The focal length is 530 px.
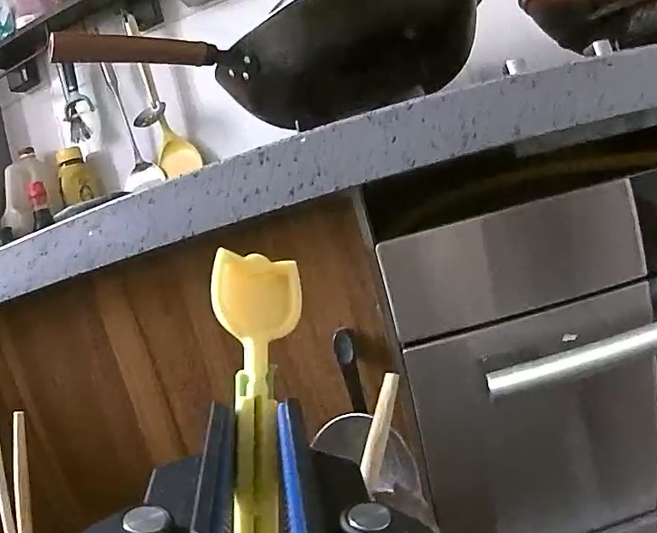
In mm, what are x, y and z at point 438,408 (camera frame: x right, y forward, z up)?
(83, 374, -103)

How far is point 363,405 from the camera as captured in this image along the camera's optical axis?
0.36 m

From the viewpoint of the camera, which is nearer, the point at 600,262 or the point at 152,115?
the point at 600,262

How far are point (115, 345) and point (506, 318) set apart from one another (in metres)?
0.30

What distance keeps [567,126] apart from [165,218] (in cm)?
27.8

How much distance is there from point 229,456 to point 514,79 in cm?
30.2

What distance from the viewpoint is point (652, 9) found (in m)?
0.50

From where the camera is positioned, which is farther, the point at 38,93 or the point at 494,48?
the point at 38,93

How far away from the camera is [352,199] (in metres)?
0.37

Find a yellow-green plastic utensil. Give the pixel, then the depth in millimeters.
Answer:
[255,312], 137 millimeters

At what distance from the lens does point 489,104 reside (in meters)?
0.32

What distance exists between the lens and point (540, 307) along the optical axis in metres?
0.36

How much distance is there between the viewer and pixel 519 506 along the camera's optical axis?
1.236ft

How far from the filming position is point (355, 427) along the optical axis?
0.14 m

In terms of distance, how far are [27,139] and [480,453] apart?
1.04 metres

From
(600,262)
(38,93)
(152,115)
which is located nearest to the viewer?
(600,262)

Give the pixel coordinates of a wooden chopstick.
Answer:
[378,423]

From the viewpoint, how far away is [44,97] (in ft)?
3.11

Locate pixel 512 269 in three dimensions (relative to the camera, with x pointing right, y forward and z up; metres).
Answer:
(0.130, 0.357, -0.001)
